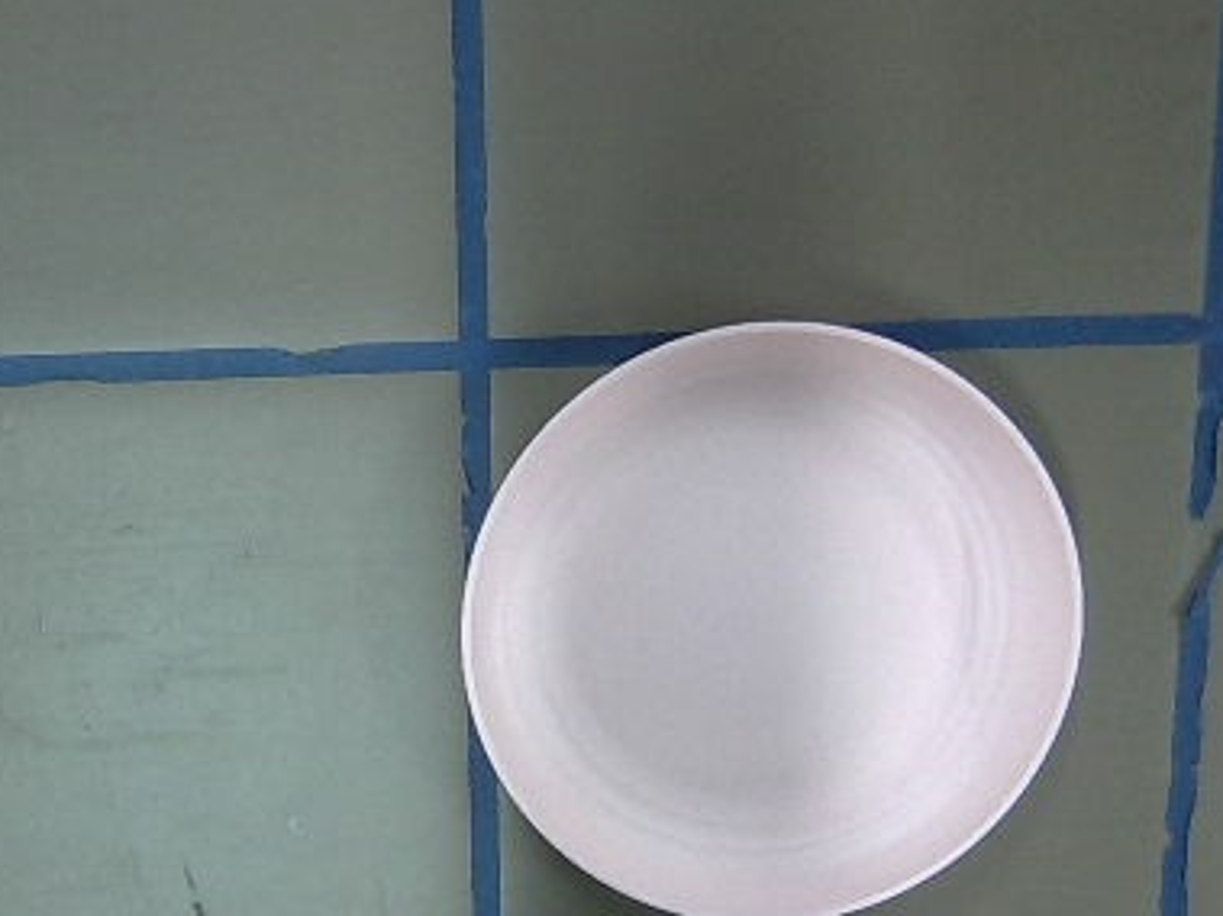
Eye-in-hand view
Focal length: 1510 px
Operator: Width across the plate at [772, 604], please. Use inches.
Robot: 7.9 inches.
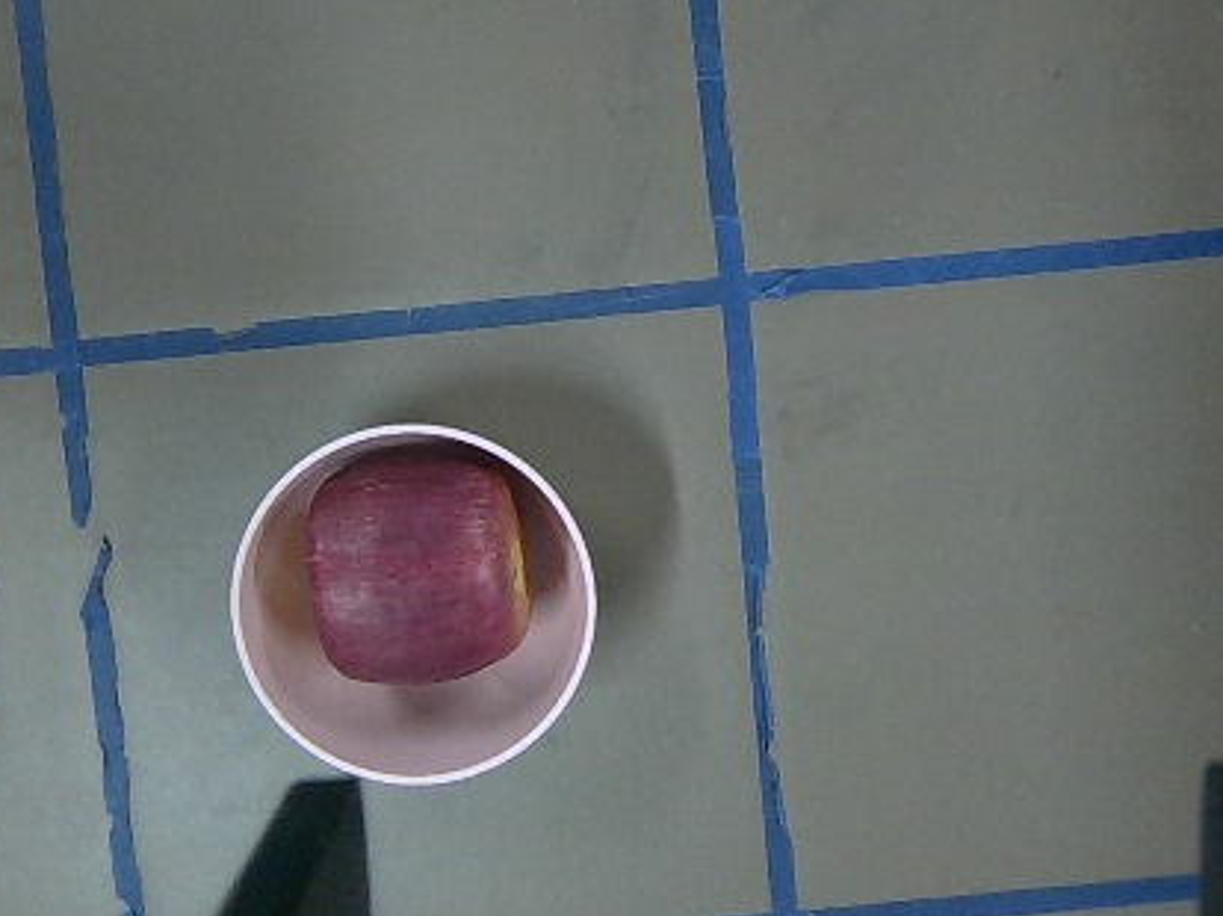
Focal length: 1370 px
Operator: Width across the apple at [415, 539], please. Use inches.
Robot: 2.7 inches.
